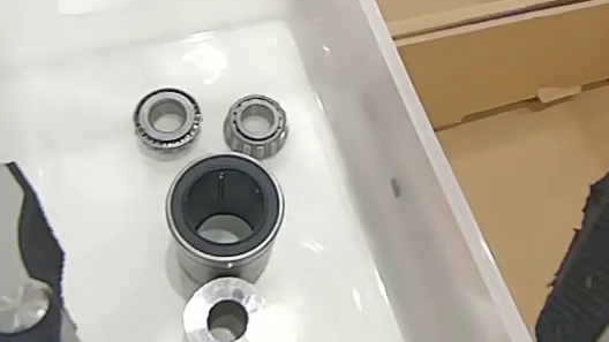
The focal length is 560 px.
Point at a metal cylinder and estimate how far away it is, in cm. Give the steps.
Pixel: (226, 206)
Endpoints: (221, 154), (229, 276)
Span in the image = √((229 - 221)² + (276 - 154)²) = 122 px
Real span ≈ 5.6 cm
Depth = focal length × real span / span in the image = 560 × 5.6 / 122 = 25.7 cm
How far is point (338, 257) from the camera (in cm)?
31.2
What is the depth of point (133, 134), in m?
0.33
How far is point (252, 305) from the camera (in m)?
0.24
